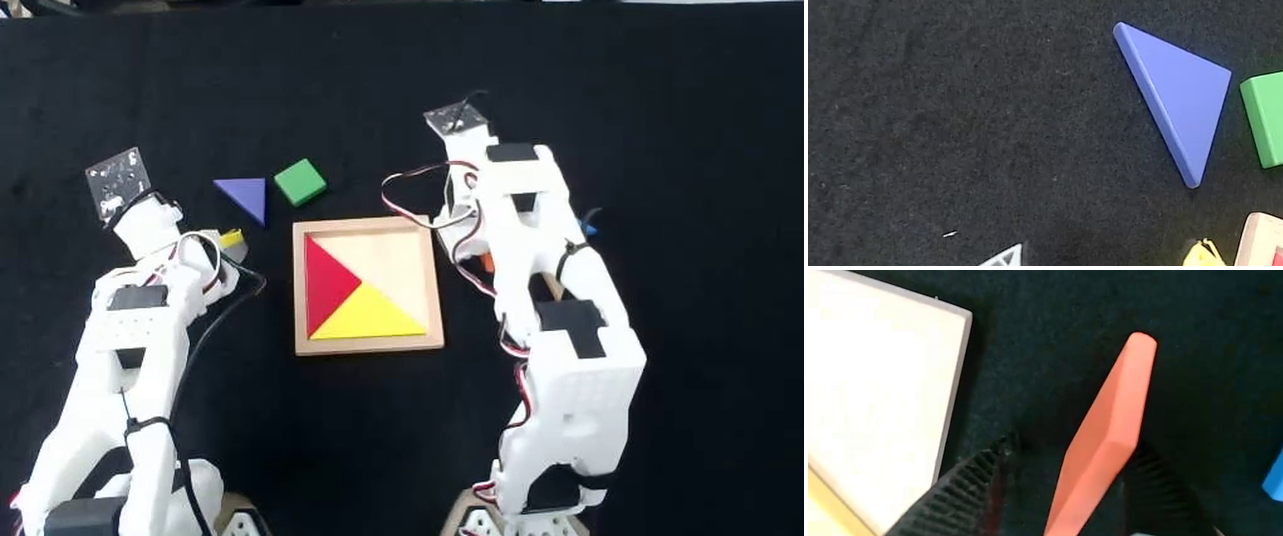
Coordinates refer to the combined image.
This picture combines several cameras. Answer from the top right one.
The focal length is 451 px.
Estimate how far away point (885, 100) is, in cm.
15.1
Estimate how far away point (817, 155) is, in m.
0.145
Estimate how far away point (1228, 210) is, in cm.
17.1
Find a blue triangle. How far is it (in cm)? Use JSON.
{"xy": [1179, 96], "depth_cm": 16.8}
